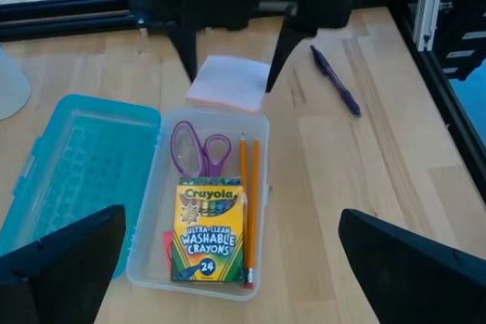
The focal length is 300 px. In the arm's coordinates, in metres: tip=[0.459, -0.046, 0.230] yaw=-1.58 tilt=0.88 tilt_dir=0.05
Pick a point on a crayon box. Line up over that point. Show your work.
Crayon box: at (206, 230)
Where the gripper would land: (230, 298)
Error right in the image ≈ -0.023 m
Error up in the image ≈ 0.061 m
Image right, in the arm's axes = (cos(yaw), sin(yaw)) = (cos(-1.58), sin(-1.58)) = (-0.009, -1.000)
Image up, in the arm's axes = (-sin(yaw), cos(yaw)) = (1.000, -0.009)
Move = error right · image right + error up · image up = -0.023 · (-0.009, -1.000) + 0.061 · (1.000, -0.009) = (0.061, 0.022) m
New position = tip + move = (0.459, -0.046) + (0.061, 0.022) = (0.520, -0.024) m
Distance to move = √(0.061² + 0.022²) = 0.065 m
Lined up to begin with (within 0.02 m)? 0.065 ≥ 0.02, so no
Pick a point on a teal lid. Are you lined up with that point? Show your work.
Teal lid: at (79, 186)
Where the gripper would land: (230, 298)
Error right in the image ≈ -0.179 m
Error up in the image ≈ 0.129 m
Image right, in the arm's axes = (cos(yaw), sin(yaw)) = (cos(-1.58), sin(-1.58)) = (-0.009, -1.000)
Image up, in the arm's axes = (-sin(yaw), cos(yaw)) = (1.000, -0.009)
Move = error right · image right + error up · image up = -0.179 · (-0.009, -1.000) + 0.129 · (1.000, -0.009) = (0.131, 0.178) m
New position = tip + move = (0.459, -0.046) + (0.131, 0.178) = (0.590, 0.132) m
Distance to move = √(0.131² + 0.178²) = 0.221 m
Lined up (within 0.02 m)? 0.221 ≥ 0.02, so no
